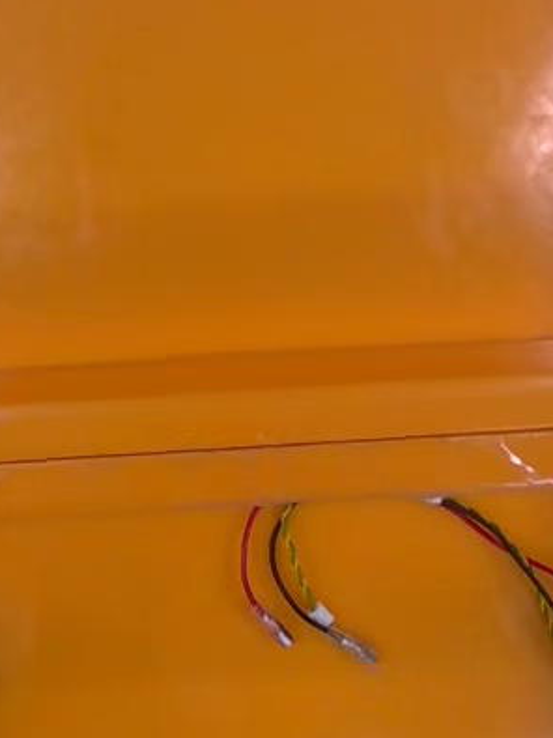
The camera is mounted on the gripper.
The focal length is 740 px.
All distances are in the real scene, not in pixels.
[request] dist the spot at (552, 51) to the spot at (127, 694)?
[reply] Around 268 mm
[request] distance the spot at (182, 279) and the spot at (311, 137)
[reply] Around 63 mm
[request] How far does the spot at (182, 279) lie from the point of view of this shot?
[reply] Around 252 mm
[request] Camera distance of the spot at (368, 103)?
[reply] Around 251 mm
[request] From the camera, how far is the spot at (552, 51)?
[reply] Around 254 mm
